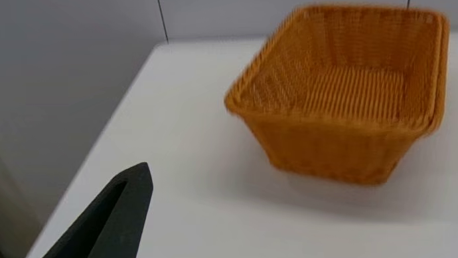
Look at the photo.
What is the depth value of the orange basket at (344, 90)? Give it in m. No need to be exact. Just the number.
0.56
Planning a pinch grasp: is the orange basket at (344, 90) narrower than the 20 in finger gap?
yes
